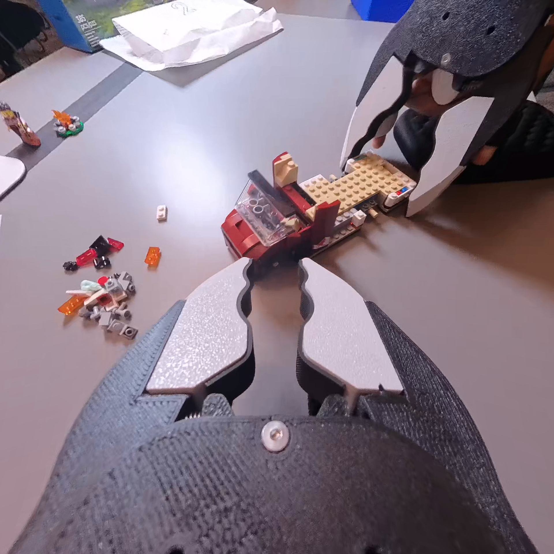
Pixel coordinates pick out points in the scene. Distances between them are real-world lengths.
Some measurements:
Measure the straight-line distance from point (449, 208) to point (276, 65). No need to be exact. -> 0.35 m
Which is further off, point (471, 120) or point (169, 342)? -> point (471, 120)
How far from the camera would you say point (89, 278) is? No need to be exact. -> 0.20 m
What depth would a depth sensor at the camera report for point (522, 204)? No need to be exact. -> 0.23 m
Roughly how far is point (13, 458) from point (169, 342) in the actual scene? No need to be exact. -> 0.16 m
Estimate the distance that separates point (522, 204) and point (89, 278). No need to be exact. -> 0.41 m
